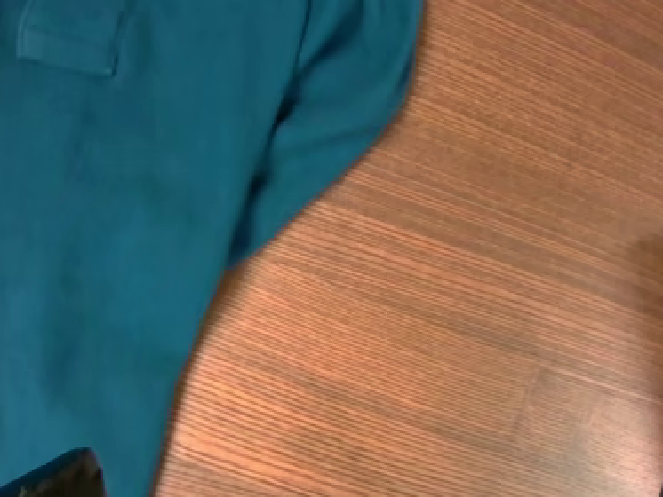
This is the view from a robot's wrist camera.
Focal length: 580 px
**camera to the surface at (34, 293) longer than camera to the surface at (528, 70)? Return a boolean.**
false

**How far from the camera would you say the shirt @ (34, 220) is in millimetres? A rough figure will do. Number only.**
231

**i need the depth for the surface at (384, 11)
[millimetres] A rough figure will do. Number only.**
276

**How far does the camera sit from the surface at (247, 36) in millimetres? A rough figure will do. Number only.**
260

**Where along the depth axis is the surface at (519, 31), counting from the camera in millimetres? A rough figure will do. Number only.**
307

**Is the gap between the camera and the surface at (567, 132) smaller than 410 millimetres? Return a boolean.**
true

